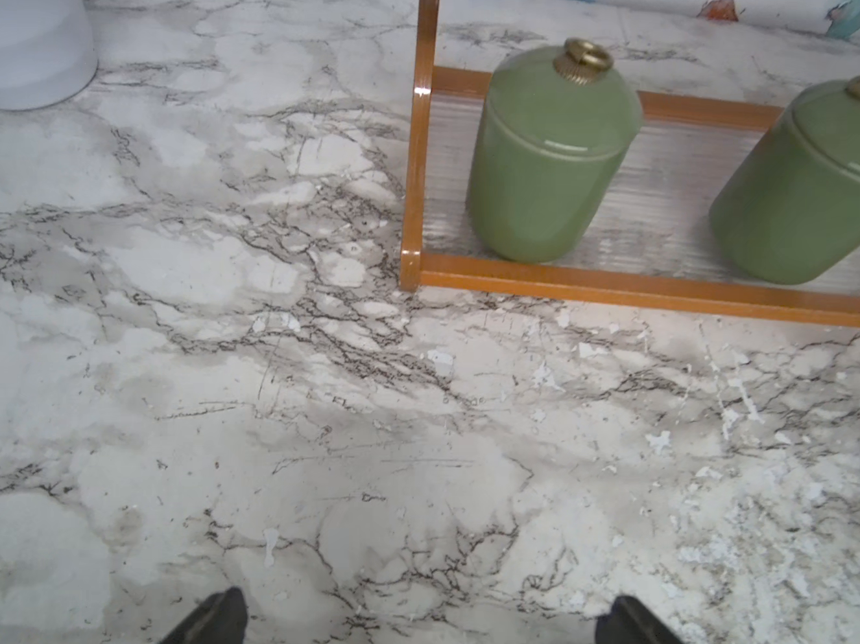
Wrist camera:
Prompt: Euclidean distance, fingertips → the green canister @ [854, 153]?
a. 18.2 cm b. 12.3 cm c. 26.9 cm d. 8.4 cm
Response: c. 26.9 cm

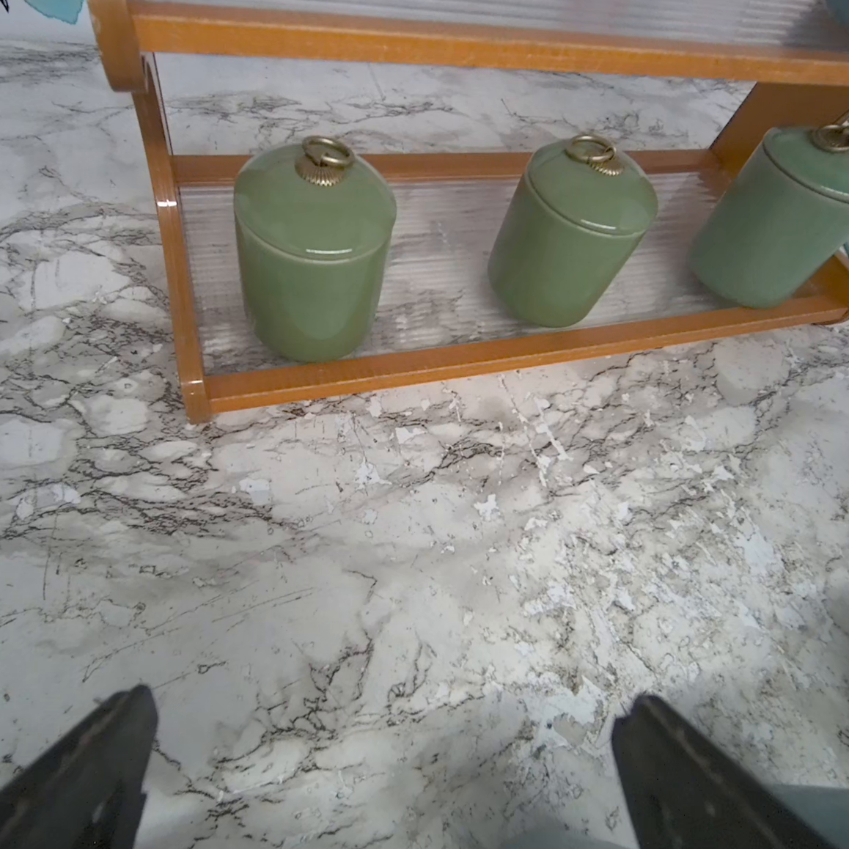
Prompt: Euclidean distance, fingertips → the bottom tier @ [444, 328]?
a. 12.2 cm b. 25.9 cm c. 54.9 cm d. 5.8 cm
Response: b. 25.9 cm

